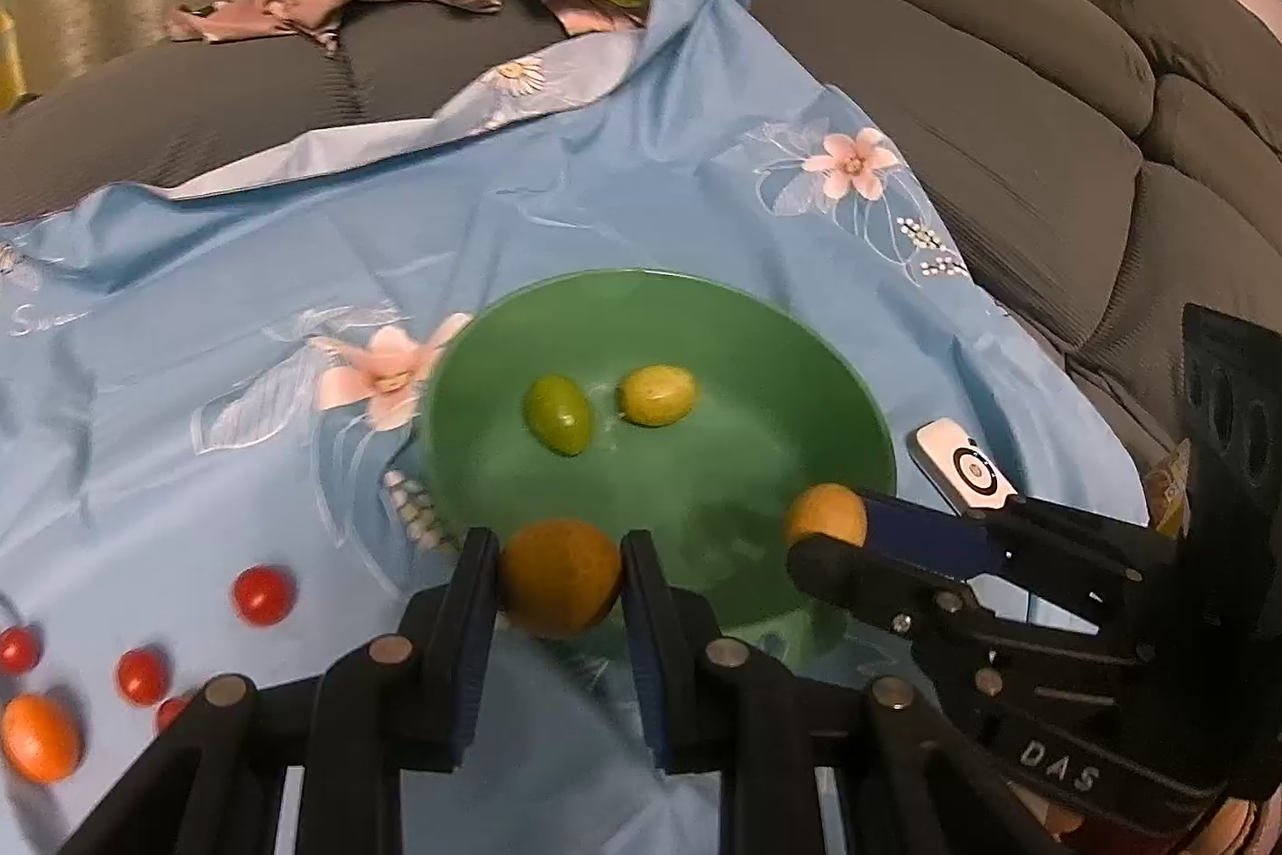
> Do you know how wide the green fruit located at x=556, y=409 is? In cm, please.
Maybe 4.3 cm.
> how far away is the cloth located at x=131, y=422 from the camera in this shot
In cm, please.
Somewhere near 27.4 cm.
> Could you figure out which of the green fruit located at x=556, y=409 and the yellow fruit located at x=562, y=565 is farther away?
the green fruit
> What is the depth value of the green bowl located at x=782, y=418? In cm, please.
Close to 29.5 cm.
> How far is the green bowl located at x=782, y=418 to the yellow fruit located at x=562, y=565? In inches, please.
My estimate is 8.9 in.
